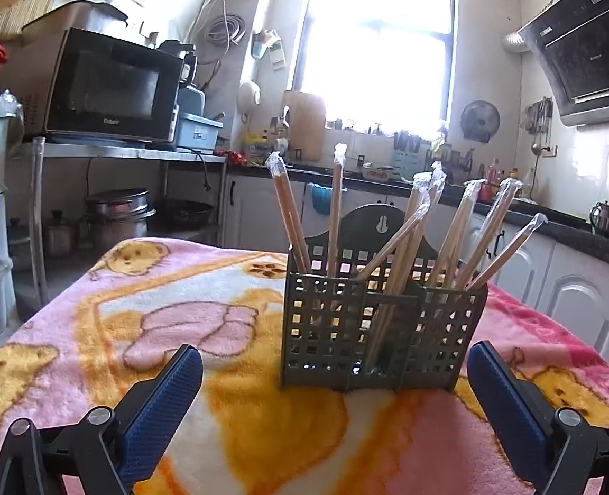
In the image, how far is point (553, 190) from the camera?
4.696ft

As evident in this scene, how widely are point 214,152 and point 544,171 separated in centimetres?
189.2

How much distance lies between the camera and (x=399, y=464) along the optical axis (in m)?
0.185

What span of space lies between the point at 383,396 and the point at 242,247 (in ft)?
4.984

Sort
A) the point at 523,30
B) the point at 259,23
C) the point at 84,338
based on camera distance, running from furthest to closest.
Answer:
the point at 259,23
the point at 523,30
the point at 84,338

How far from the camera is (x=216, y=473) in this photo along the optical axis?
166 millimetres

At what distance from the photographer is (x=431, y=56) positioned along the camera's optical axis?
1978 mm

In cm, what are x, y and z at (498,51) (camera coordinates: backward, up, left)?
(-177.6, 148.3, -139.6)

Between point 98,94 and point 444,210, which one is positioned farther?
point 444,210

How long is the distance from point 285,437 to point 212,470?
0.202 feet

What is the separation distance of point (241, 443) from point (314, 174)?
1480mm

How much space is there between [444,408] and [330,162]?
2.003m

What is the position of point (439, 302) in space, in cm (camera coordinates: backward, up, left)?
(-25.4, -4.5, -11.2)

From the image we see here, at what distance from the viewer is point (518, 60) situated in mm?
1752

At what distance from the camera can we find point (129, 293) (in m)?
0.404

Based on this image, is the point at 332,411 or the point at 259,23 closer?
the point at 332,411

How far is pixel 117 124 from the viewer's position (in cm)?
69.5

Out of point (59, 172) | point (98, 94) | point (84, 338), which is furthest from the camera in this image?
point (59, 172)

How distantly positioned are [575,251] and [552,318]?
19.9cm

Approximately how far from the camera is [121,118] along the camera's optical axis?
700 mm

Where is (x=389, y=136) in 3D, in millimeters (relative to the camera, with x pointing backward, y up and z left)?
(-2044, 746, -560)

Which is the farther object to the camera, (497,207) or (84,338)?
(84,338)

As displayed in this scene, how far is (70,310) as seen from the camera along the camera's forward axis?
1.070 feet
